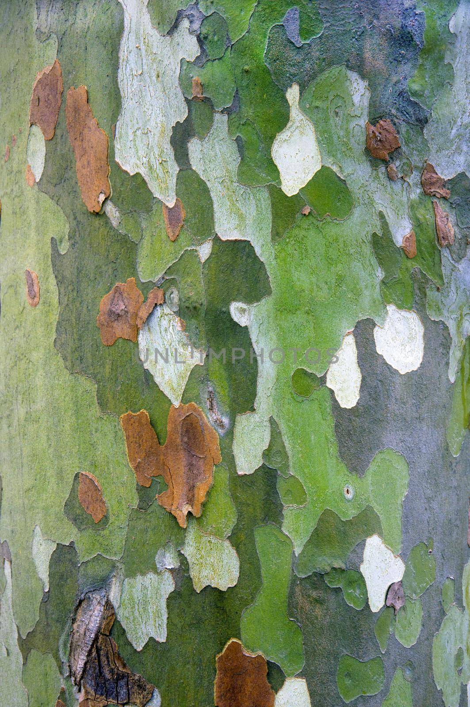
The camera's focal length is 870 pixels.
How far does the peeling bark flake at (88,149) lie from the point of view of this shot (cm)? Just the number. Answer: 57.5
the depth at the spot at (441,46) (cm)? Just the number. Answer: 53.4
Work out how far the spot at (449,395) is from the camera's viewpoint. I need it in cm. Just the number. Answer: 56.0
